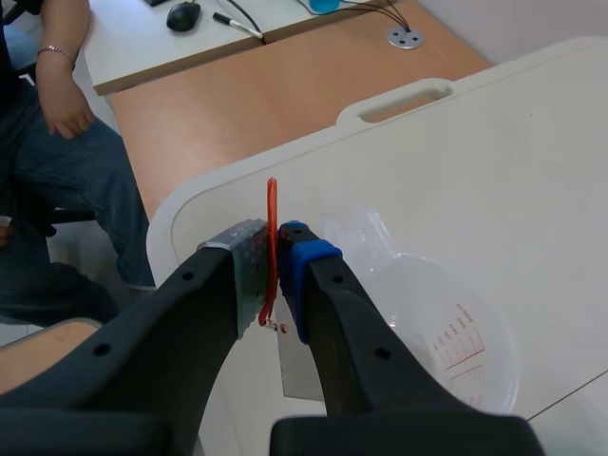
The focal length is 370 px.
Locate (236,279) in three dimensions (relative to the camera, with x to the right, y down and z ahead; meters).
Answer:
(-0.021, 0.015, 0.103)

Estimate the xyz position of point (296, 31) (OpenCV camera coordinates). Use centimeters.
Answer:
(-2.8, -41.9, 79.7)

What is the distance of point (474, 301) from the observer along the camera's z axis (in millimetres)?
267

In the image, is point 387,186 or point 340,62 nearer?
point 387,186

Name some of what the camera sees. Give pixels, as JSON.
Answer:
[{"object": "thin orange handle", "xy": [272, 204]}, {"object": "clear beaker", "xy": [447, 346]}, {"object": "grey metal plate", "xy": [297, 371]}]

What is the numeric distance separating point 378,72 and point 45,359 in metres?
0.707

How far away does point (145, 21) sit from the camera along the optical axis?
31.43 inches

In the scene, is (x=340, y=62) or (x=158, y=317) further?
(x=340, y=62)

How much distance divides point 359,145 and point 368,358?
292 millimetres

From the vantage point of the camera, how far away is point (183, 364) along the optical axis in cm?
8.0

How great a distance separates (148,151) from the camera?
2.071ft

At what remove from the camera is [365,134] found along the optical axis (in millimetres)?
344

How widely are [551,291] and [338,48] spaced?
0.648 meters

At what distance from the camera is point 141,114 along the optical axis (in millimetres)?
675

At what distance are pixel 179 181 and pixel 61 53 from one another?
0.389m

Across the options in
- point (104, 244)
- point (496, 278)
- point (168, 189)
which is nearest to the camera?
point (496, 278)

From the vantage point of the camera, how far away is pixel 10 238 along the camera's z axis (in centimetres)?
80.6

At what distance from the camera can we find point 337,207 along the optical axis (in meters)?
0.307
